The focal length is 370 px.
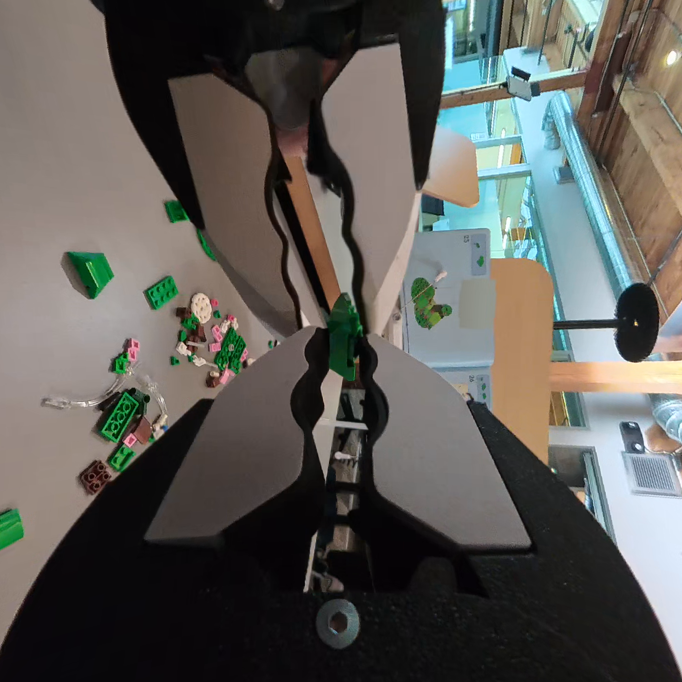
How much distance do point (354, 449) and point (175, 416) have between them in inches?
154.19

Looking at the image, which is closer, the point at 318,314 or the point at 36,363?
the point at 36,363

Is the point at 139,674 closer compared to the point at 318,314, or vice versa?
the point at 139,674

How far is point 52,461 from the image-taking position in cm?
21.8

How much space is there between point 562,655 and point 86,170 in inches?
12.56

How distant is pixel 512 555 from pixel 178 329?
12.70 inches

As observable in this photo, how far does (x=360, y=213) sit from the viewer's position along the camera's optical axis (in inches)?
4.97

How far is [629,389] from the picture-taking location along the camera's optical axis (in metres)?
2.73

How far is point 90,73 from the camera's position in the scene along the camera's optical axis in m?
0.26

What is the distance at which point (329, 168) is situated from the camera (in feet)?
0.43

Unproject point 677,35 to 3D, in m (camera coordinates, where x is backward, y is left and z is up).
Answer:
(-4.243, -3.605, 3.262)

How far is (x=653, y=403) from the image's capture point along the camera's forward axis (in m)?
3.03

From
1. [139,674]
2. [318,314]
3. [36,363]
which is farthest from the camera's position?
[318,314]

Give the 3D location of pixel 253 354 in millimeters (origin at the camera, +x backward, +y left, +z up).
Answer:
(-459, 108, -18)

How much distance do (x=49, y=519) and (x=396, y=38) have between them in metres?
0.29

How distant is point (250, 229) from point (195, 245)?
262mm

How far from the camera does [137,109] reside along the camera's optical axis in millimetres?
113

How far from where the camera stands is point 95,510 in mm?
65

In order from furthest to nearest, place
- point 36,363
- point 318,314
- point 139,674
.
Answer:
point 318,314, point 36,363, point 139,674

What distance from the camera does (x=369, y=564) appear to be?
1846 millimetres

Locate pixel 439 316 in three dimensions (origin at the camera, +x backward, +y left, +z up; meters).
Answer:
(-0.512, -0.134, 0.031)

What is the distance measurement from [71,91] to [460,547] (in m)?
0.32
